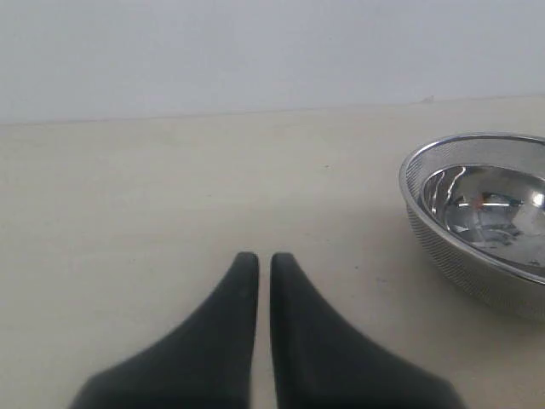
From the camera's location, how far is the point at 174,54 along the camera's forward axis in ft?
2.007

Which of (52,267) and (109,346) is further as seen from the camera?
(52,267)

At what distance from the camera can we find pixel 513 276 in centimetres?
26.7

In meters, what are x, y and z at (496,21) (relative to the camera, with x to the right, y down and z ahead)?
(0.340, -0.246, 0.637)

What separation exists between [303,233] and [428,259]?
0.385 ft

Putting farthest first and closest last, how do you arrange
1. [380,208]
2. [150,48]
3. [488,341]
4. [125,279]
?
[150,48] > [380,208] > [125,279] > [488,341]

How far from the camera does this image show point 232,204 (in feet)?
1.519

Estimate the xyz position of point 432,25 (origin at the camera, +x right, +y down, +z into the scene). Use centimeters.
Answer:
(23.9, -23.8, 62.9)

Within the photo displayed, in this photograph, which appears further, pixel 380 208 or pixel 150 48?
pixel 150 48

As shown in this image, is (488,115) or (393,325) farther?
(488,115)

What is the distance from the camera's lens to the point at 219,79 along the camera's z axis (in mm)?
640

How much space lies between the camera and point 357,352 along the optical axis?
0.235 ft

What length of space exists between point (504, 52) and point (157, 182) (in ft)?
1.858

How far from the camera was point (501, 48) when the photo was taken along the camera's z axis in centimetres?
66.0

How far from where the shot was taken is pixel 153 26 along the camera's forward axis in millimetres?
588

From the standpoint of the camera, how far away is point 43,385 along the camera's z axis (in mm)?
287

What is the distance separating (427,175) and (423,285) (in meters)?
0.099

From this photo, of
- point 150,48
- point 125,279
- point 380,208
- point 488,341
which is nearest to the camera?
point 488,341

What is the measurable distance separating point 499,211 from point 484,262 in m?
0.107

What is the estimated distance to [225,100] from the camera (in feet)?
2.164

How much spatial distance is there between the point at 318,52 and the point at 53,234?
43.6 centimetres

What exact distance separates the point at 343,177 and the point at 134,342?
11.69 inches

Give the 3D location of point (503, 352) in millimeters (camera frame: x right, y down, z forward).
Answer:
(165, 118, 300)
